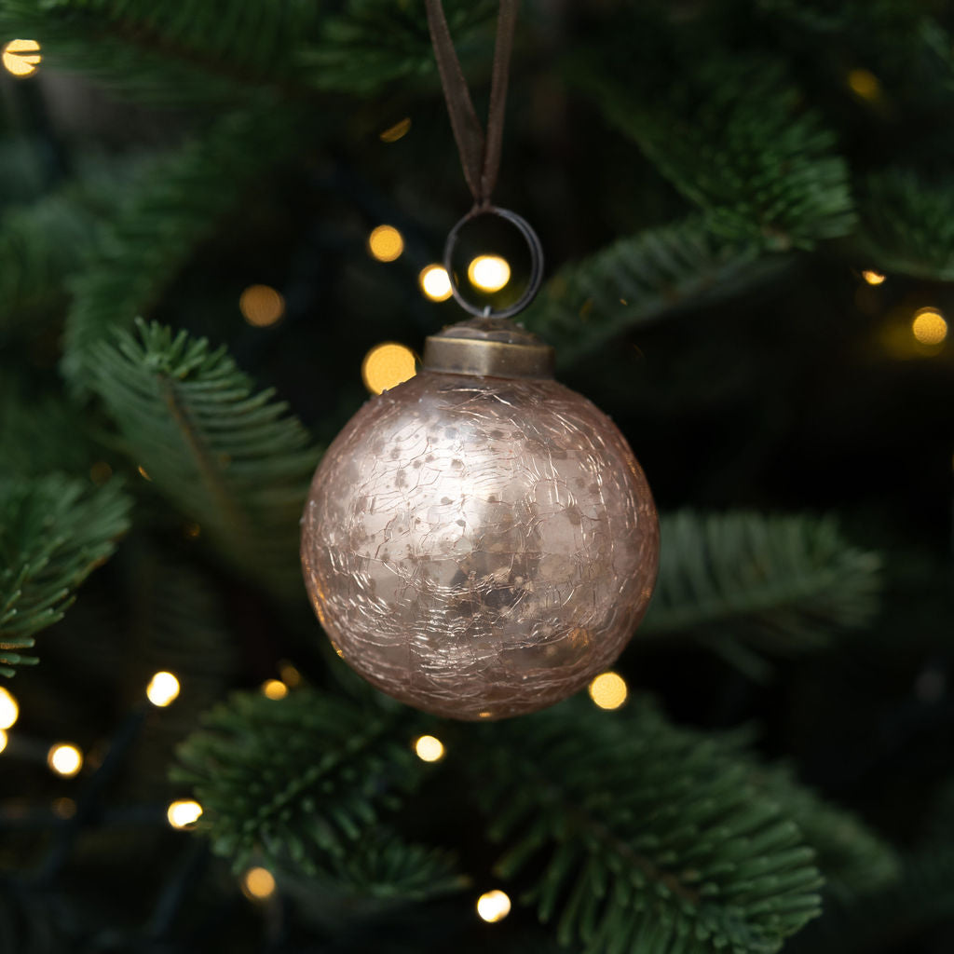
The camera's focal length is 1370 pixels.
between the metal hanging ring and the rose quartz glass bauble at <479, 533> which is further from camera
The metal hanging ring.
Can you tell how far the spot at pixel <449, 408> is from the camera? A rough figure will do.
Roughly 27 centimeters.
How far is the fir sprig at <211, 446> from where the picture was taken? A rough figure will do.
Roughly 29 centimeters.
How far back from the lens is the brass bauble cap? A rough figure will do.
Roughly 28 centimeters.
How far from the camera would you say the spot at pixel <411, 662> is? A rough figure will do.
Roughly 27 centimeters.
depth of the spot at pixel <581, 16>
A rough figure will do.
Roughly 37 centimeters.
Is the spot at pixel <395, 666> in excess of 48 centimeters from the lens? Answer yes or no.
No.
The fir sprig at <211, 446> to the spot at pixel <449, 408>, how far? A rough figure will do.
Roughly 6 centimeters.
